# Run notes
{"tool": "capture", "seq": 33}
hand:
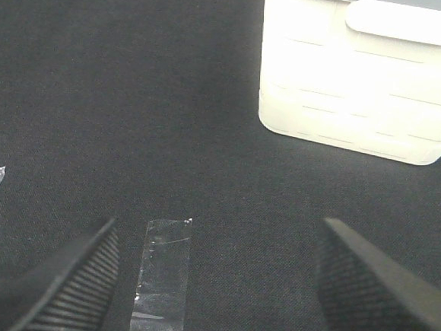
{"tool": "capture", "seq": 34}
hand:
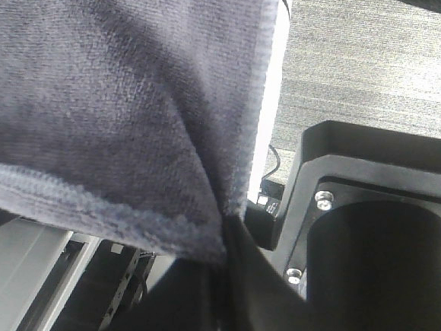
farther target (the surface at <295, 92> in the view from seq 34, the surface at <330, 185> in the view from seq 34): The surface at <295, 92> in the view from seq 34.
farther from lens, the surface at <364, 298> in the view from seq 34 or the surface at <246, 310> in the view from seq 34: The surface at <364, 298> in the view from seq 34.
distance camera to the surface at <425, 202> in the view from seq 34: 173 mm.
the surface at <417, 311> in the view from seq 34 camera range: 151 mm.
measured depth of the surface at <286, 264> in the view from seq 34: 198 mm.
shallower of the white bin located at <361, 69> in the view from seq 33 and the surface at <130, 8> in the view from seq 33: The white bin located at <361, 69> in the view from seq 33.
